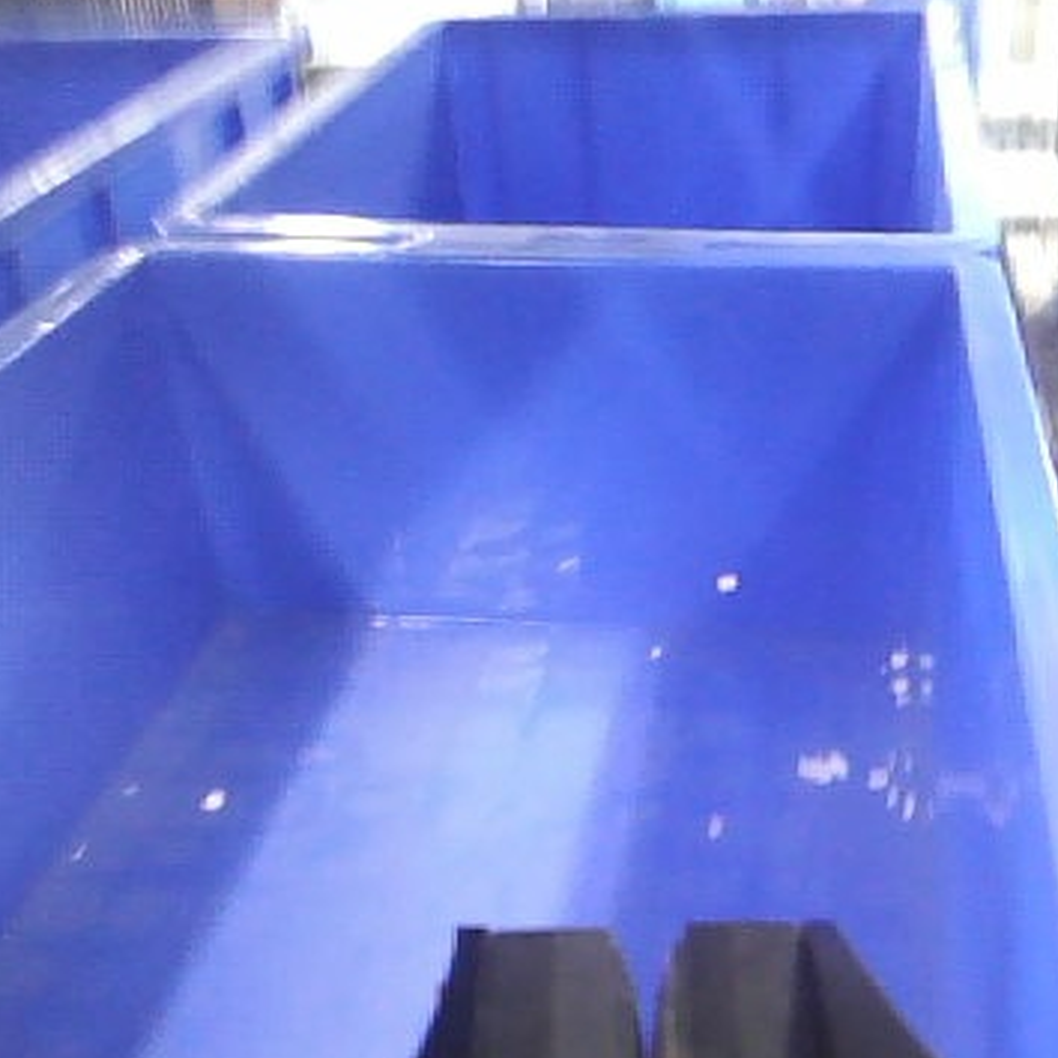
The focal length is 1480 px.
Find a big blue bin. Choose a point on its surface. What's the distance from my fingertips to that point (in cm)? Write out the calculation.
Where the fingertips would meet: at (644, 998), depth ≈ 12.0 cm
Big blue bin: at (661, 121), depth ≈ 102.6 cm
Forward = object depth - fingertip depth = 102.6 - 12.0 = 90.6 cm
Right of the fingertips ≈ 1.3 cm
Down from the fingertips ≈ -38.0 cm
Distance = √(forward² + right² + down²) = √(90.6² + 1.3² + (-38.0)²) = 98.3 cm
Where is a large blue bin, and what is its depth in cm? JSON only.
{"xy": [291, 617], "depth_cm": 65.9}
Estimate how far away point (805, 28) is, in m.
1.001
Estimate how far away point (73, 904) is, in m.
0.506
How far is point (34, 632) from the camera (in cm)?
51.2
